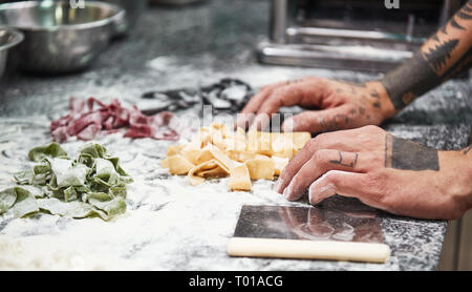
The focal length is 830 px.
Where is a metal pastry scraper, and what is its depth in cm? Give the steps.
Pixel: (307, 234)
Edges: (236, 230), (383, 238)
Span in the image = sqrt((383 - 236)^2 + (238 - 230)^2) = 147 px
Physical span ≈ 13.8 cm
Depth = focal length * physical span / span in the image = 830 * 13.8 / 147 = 77.9 cm
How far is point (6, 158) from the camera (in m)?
0.930
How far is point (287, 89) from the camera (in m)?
1.004
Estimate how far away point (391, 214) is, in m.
0.809
